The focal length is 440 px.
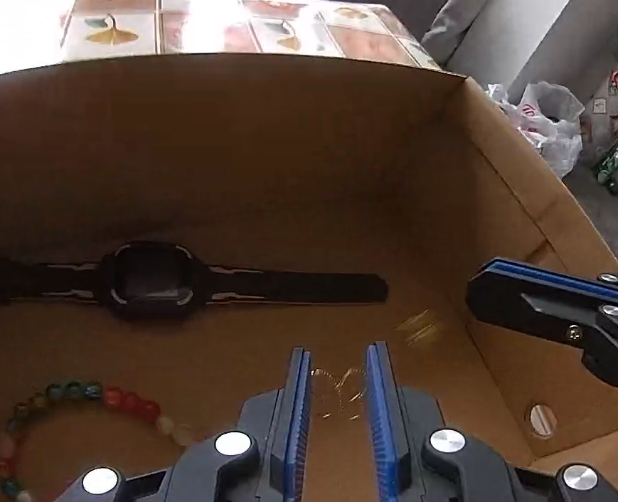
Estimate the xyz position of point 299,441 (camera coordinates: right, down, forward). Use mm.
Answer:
(-2, 39, 83)

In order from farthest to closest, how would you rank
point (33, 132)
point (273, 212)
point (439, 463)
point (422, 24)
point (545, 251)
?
point (422, 24)
point (273, 212)
point (545, 251)
point (33, 132)
point (439, 463)

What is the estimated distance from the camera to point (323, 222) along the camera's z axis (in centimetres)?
26.3

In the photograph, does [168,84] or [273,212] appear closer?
[168,84]

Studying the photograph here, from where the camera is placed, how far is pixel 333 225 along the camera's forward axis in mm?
264

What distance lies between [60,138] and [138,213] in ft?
0.20

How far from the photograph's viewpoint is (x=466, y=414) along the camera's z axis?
0.22 m

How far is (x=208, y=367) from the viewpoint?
195 millimetres

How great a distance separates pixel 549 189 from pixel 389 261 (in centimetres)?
10.6

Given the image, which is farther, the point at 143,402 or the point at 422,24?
the point at 422,24

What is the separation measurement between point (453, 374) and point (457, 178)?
0.11 m

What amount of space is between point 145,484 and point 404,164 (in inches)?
9.27

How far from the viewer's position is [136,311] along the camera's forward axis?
7.52 inches

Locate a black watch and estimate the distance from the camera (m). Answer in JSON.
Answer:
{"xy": [148, 282], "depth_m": 0.200}

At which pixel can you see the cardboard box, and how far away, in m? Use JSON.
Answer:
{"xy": [198, 126], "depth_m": 0.185}

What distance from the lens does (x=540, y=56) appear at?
49.68 inches

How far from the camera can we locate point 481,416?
221mm

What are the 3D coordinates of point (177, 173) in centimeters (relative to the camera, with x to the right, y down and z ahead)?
(-6.3, -3.7, 20.2)

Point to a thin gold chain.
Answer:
(341,389)

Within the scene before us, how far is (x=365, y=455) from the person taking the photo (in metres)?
0.19
